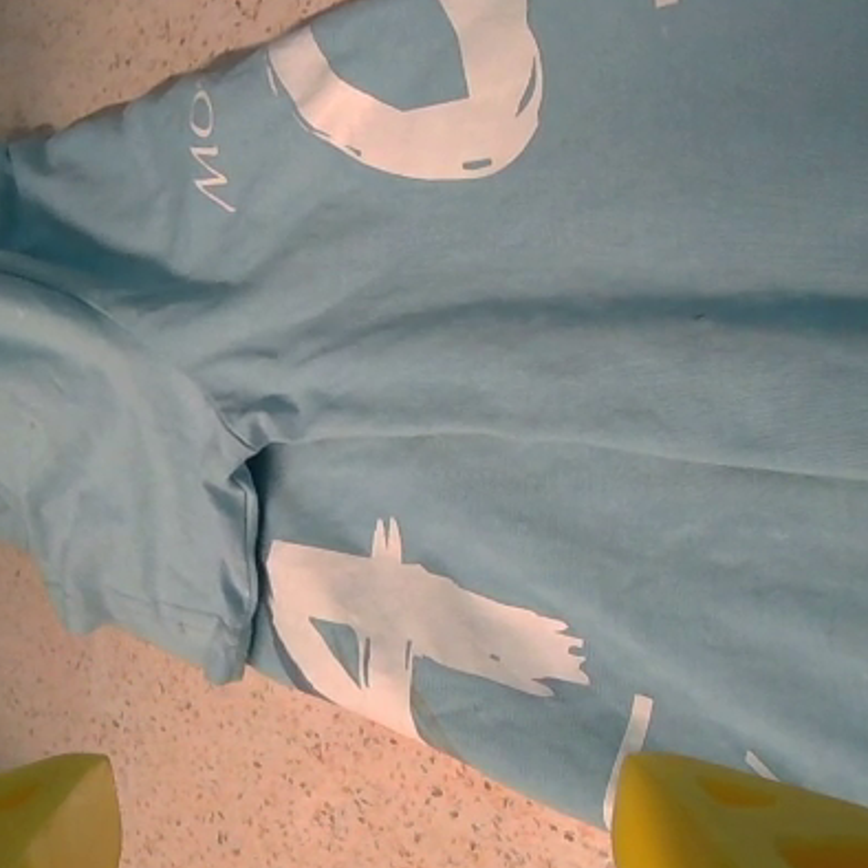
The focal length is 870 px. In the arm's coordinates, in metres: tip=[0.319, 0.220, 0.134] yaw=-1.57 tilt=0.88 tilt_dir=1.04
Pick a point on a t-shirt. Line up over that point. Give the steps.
T-shirt: pixel (635, 355)
Where the gripper would land: (794, 615)
Gap right in the image ≈ -0.035 m
Gap up in the image ≈ 0.055 m
Image right, in the arm's axes = (cos(yaw), sin(yaw)) = (cos(-1.57), sin(-1.57)) = (0.001, -1.000)
Image up, in the arm's axes = (-sin(yaw), cos(yaw)) = (1.000, 0.001)
Move = gap right · image right + gap up · image up = -0.035 · (0.001, -1.000) + 0.055 · (1.000, 0.001) = (0.055, 0.035) m
New position = tip + move = (0.319, 0.220) + (0.055, 0.035) = (0.374, 0.255) m
Length of the move = √(0.055² + 0.035²) = 0.065 m
Lined up before the move (within 0.02 m)? 0.065 ≥ 0.02, so no
